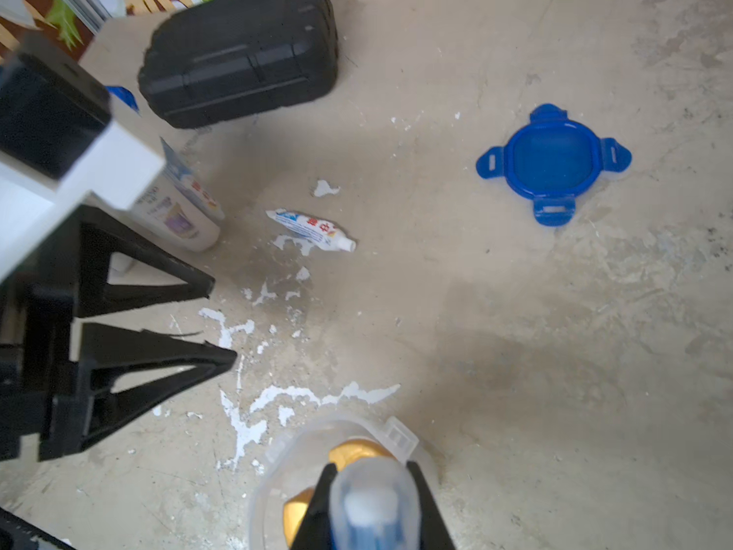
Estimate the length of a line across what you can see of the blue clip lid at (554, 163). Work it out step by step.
Actual size ≈ 8.6 cm
Opposite edges: (522, 127), (581, 193)
Size in pixels = √((581 - 522)² + (193 - 127)²) = 89 px
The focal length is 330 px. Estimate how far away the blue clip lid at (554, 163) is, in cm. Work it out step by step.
Depth = focal length × actual size / size in pixels = 330 × 8.6 / 89 = 31.9 cm
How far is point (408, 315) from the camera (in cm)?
30.3
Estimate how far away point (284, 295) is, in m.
0.340
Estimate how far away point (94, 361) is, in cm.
12.9
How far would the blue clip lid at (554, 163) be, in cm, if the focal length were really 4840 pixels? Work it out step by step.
Depth = focal length × actual size / size in pixels = 4840 × 8.6 / 89 = 467.7 cm
